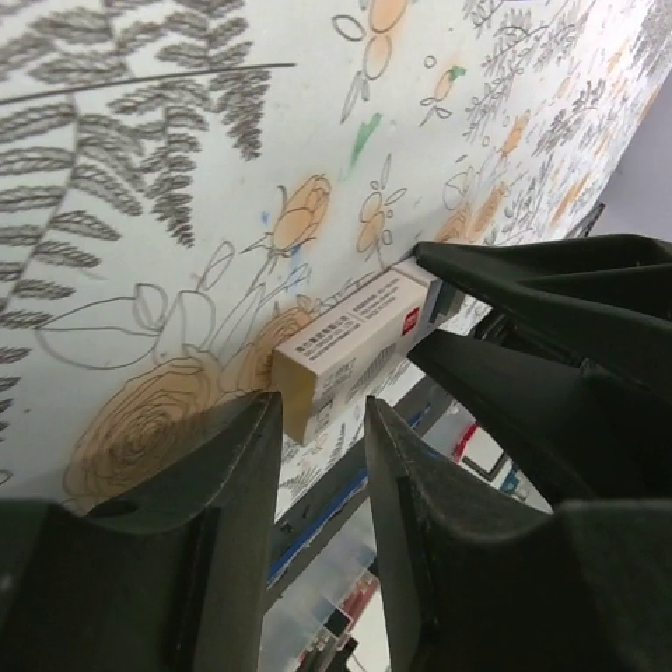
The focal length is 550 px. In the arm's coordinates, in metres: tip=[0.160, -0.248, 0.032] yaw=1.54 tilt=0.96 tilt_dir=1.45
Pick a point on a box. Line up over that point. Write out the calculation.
Box: at (336, 357)
Spot straight below the gripper: (320, 405)
Offset right in the picture ≈ 0.009 m
Offset up in the picture ≈ 0.012 m
Picture right, in the arm's axes = (cos(yaw), sin(yaw)) = (cos(1.54), sin(1.54)) = (0.031, 1.000)
Picture up, in the arm's axes = (-sin(yaw), cos(yaw)) = (-1.000, 0.031)
Move = offset right × picture right + offset up × picture up = 0.009 × (0.031, 1.000) + 0.012 × (-1.000, 0.031) = (-0.012, 0.009) m
Target = tip + move = (0.160, -0.248) + (-0.012, 0.009) = (0.148, -0.239) m
Length of the move = √((-0.012)² + 0.009²) = 0.015 m
Lined up to begin with (within 0.02 m)? 0.015 < 0.02, so yes
